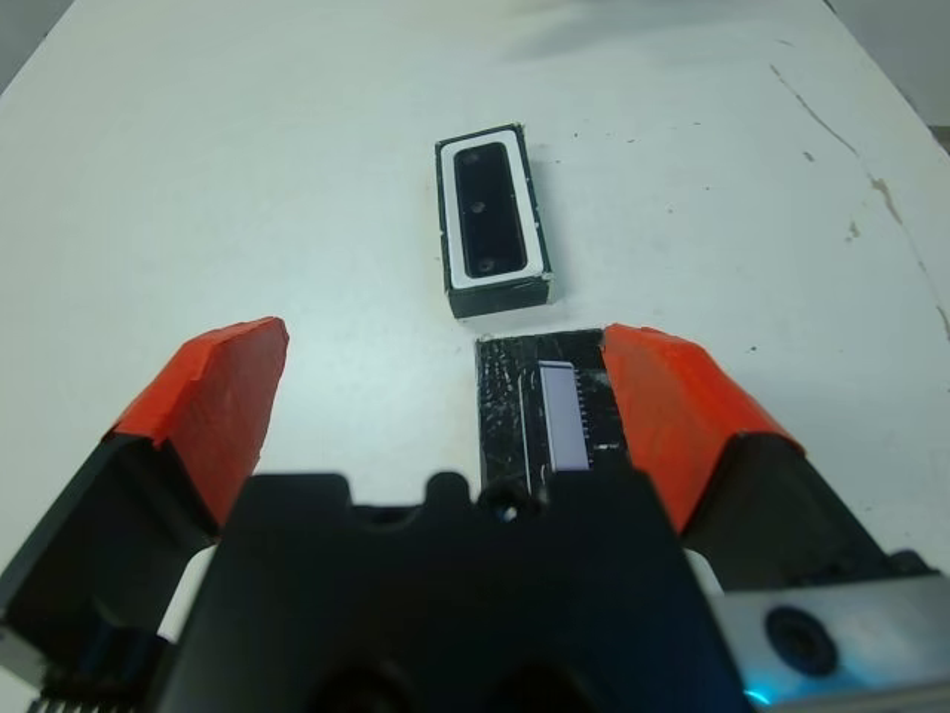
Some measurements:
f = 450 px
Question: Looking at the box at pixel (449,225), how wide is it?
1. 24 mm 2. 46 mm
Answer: 2

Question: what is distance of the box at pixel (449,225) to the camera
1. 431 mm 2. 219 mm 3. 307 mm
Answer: 2

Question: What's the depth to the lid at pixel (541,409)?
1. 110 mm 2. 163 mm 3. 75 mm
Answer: 2

